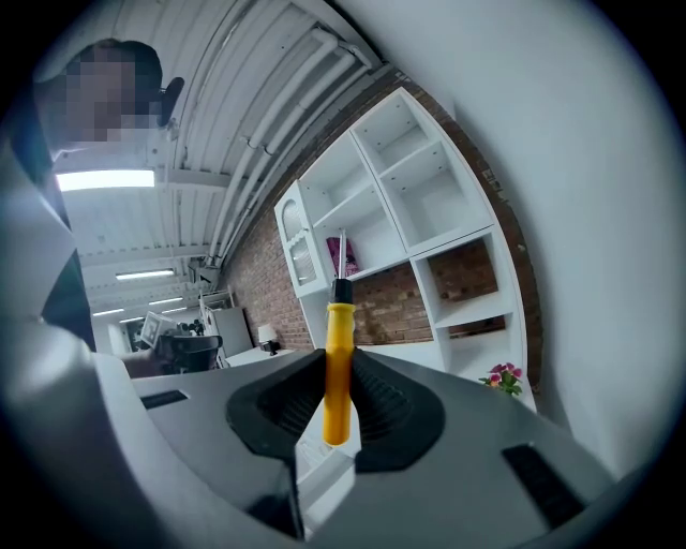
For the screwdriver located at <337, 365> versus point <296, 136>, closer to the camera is the screwdriver located at <337, 365>.
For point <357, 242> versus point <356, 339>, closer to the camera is point <357, 242>.
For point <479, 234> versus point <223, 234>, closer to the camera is point <479, 234>.
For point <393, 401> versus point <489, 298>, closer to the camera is point <393, 401>.
